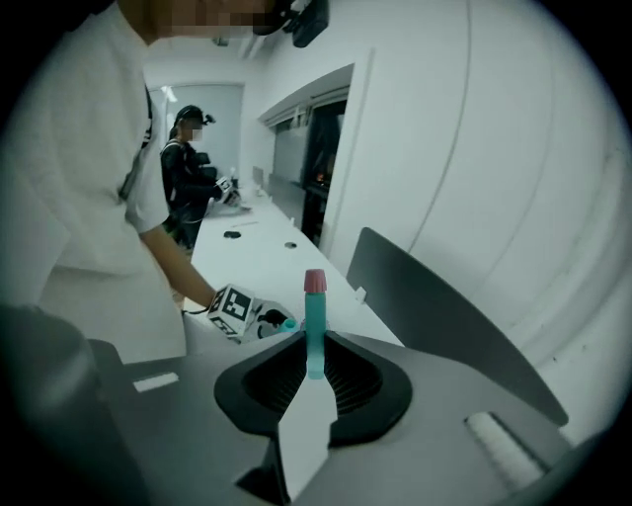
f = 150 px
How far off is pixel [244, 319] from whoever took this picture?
25.2 cm
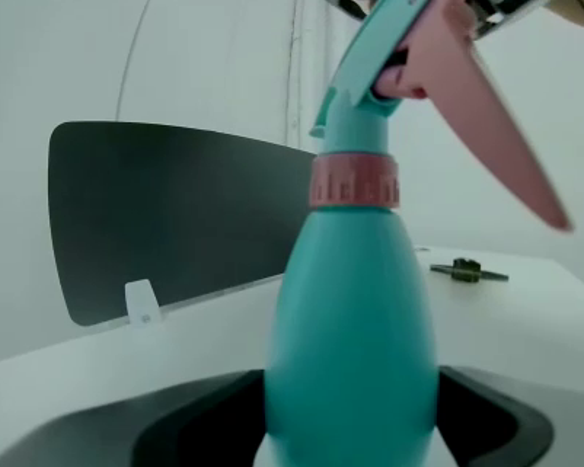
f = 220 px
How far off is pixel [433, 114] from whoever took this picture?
68.5 cm
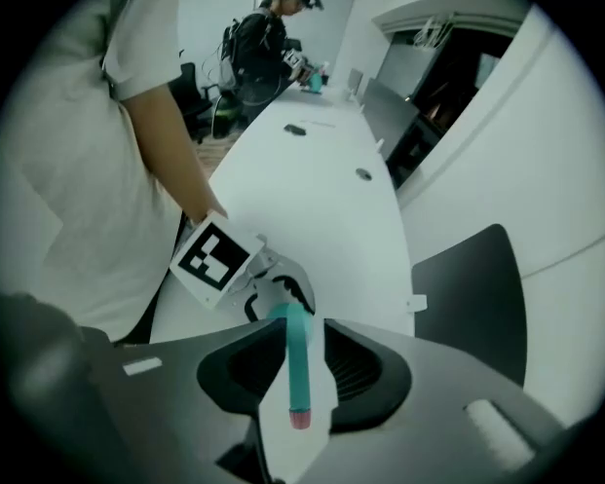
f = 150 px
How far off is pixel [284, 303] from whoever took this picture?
27.0 cm
